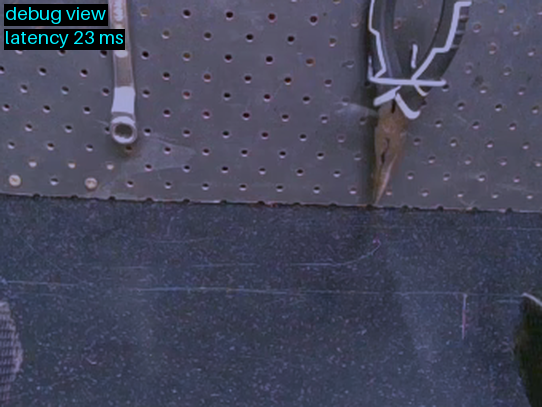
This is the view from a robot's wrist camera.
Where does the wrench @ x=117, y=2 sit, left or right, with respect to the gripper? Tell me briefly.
Easy: left.
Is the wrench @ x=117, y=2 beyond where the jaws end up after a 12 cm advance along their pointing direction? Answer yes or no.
yes
